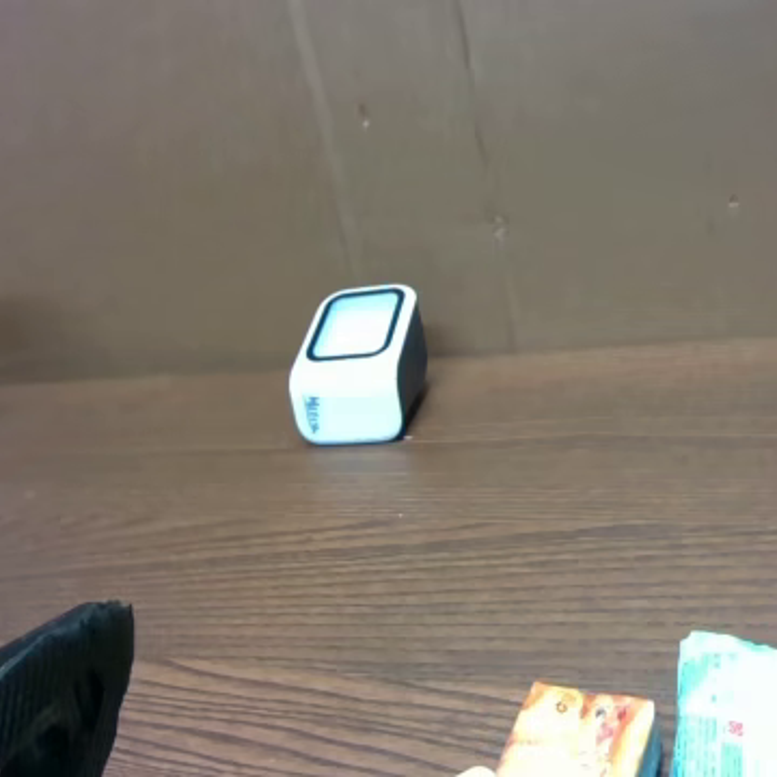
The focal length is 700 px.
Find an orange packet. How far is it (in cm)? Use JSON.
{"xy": [583, 734], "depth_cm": 25.7}
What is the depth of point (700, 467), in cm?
44.3
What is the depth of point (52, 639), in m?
0.08
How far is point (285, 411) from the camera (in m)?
0.63
